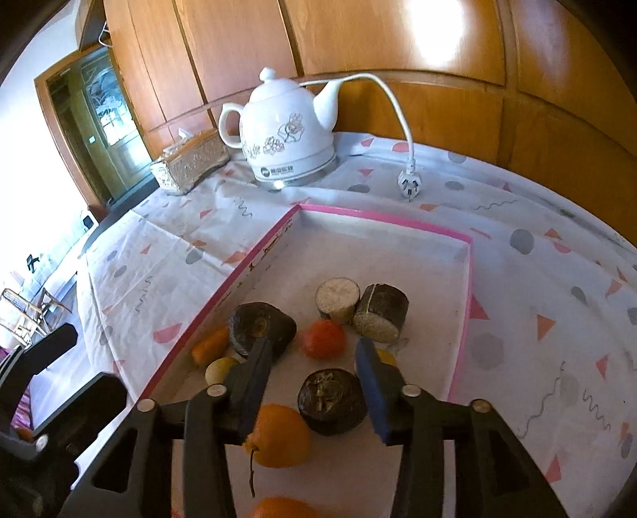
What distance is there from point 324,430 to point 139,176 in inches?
175.02

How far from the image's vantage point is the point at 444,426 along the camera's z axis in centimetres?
6.0

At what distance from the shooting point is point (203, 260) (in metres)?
0.280

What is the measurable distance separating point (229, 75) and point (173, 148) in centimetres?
24.4

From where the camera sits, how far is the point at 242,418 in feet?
0.220

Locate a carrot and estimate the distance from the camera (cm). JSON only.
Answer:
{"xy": [211, 345], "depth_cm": 17.3}

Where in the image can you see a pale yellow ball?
(221, 369)

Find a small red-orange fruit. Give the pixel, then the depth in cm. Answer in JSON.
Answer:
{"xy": [323, 338], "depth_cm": 15.8}

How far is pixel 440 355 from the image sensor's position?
15.1cm

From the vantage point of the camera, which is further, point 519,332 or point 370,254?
point 370,254

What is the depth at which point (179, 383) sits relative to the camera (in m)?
0.169

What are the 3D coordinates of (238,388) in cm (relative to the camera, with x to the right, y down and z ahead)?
(-2.6, 4.0, 7.8)

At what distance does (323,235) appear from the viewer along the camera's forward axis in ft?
0.847

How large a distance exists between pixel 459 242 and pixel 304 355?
0.162m

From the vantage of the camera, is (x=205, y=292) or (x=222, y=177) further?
(x=222, y=177)

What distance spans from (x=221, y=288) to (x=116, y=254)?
36.6 cm

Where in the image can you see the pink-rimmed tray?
(464, 279)

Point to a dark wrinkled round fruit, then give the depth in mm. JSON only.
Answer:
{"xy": [333, 403], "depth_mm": 126}

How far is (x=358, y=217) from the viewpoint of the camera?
0.236 meters

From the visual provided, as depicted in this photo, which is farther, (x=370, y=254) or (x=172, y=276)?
(x=172, y=276)

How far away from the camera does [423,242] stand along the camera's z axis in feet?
0.689

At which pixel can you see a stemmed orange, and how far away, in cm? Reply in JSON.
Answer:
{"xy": [285, 436], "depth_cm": 10.6}

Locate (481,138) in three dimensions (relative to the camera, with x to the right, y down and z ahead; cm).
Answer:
(26.0, -21.4, 26.6)
